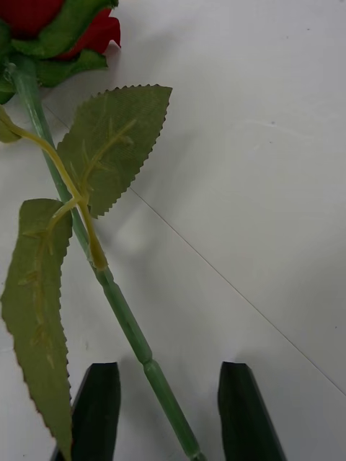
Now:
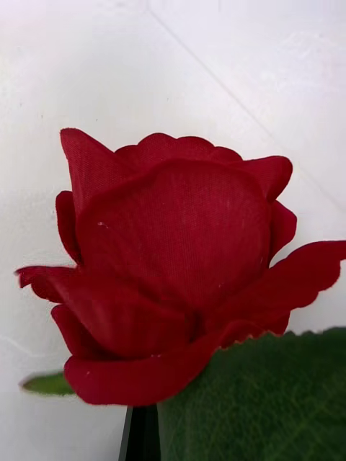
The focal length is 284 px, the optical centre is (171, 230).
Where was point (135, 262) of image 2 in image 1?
out of view
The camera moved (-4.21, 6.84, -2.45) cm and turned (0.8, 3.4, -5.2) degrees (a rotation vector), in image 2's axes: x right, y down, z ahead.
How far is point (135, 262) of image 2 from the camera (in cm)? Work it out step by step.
Same point in image 1: out of view, so can't triangulate
Estimated depth: about 7.7 cm
